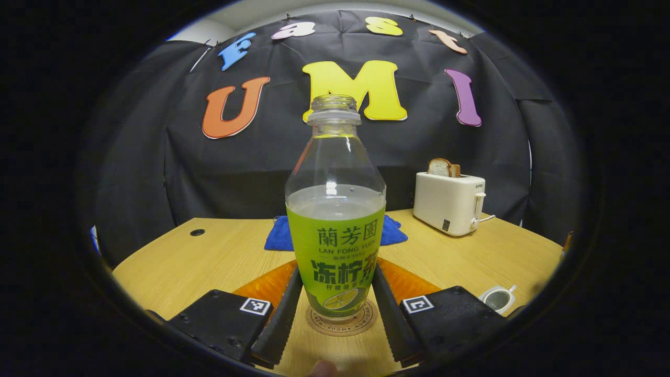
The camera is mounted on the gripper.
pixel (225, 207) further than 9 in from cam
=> Yes.
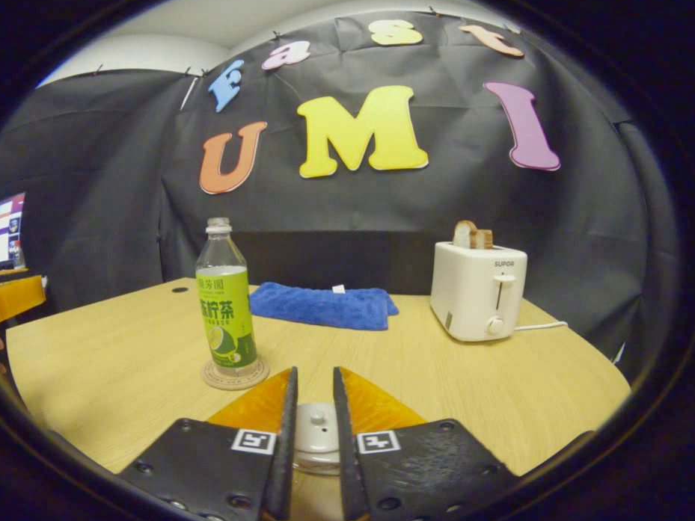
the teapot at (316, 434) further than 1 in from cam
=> Yes.
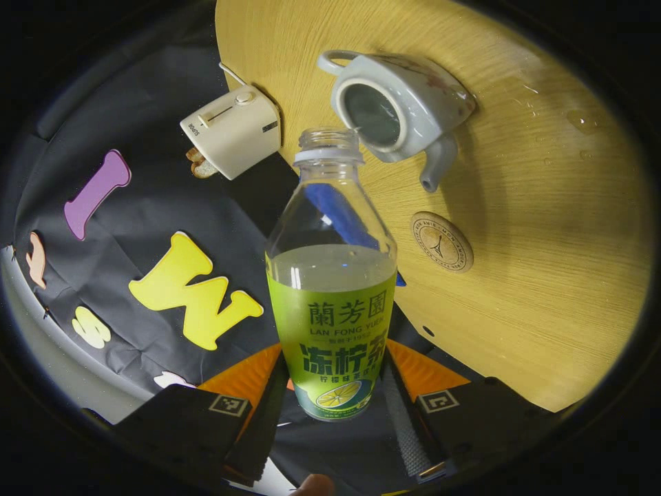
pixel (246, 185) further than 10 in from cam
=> Yes.
